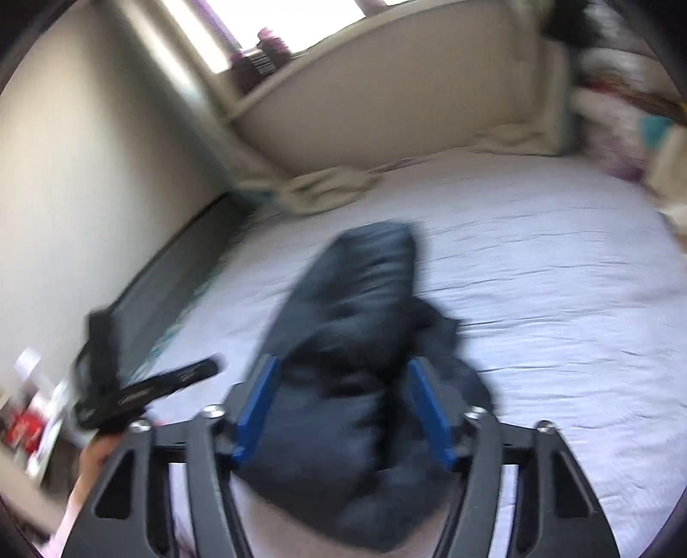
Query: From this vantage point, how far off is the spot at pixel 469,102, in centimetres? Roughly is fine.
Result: 56
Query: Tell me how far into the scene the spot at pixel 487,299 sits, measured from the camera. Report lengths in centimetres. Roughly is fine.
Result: 31
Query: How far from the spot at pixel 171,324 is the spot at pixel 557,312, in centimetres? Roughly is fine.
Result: 114
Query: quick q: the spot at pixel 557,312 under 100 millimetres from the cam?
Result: No.
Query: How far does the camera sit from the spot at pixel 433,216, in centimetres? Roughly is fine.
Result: 50
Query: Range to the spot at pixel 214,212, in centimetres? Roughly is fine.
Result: 113
